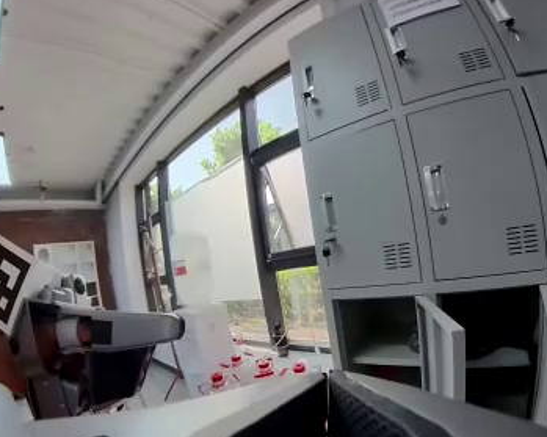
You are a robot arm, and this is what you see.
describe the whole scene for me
A tilted indoor view with grey metal lockers on the right and tall dark-framed windows in the middle. Clear containers with red caps sit below the windows, and a dark device is on the left near a black-and-white marker. Part of some pale and black equipment shows along the bottom edge.
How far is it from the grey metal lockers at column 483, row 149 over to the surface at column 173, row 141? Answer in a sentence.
It's about 302.1 cm.
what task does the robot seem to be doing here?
Unclear, no object is being handled.
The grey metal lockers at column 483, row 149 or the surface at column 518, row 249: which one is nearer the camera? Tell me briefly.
the surface at column 518, row 249
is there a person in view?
No, nobody visible.
